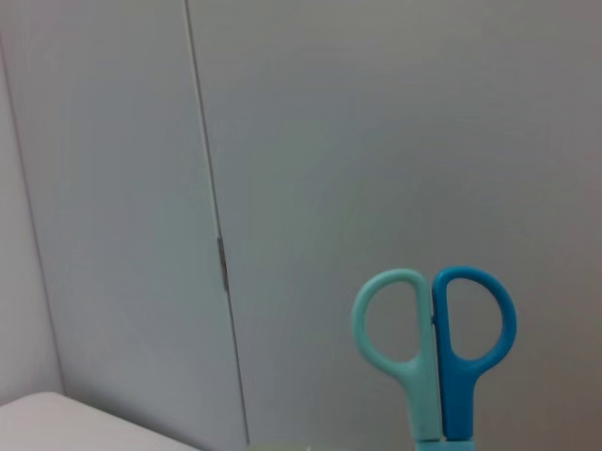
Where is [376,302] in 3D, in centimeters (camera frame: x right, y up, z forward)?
(4.7, -5.1, 38.5)

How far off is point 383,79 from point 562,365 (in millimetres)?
193

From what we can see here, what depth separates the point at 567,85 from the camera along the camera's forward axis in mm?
282

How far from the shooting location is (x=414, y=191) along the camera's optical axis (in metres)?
0.35

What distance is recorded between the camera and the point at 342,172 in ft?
1.25

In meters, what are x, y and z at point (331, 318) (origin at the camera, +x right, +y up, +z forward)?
(0.018, -0.067, 0.416)

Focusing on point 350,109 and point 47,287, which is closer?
point 350,109

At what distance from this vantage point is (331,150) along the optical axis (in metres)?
0.39

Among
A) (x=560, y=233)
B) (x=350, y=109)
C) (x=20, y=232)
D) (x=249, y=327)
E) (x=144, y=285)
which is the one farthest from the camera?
(x=20, y=232)

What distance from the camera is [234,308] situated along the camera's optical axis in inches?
19.27

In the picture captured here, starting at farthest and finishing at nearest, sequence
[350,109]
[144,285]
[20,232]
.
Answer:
[20,232] > [144,285] > [350,109]

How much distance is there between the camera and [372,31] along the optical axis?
0.35 m

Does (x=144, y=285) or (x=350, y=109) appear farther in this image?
(x=144, y=285)

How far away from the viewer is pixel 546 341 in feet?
1.04

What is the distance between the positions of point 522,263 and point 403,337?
9.8 centimetres

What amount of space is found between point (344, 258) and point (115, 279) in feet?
1.07

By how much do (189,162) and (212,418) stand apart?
244 mm

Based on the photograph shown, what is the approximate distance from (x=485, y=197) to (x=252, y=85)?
0.20 metres

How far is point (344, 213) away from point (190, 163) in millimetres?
168

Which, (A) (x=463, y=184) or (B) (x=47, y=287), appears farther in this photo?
(B) (x=47, y=287)

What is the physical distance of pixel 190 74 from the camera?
18.34 inches

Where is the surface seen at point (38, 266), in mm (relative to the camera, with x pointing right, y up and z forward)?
(-359, -52, 766)

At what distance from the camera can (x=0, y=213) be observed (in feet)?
2.39
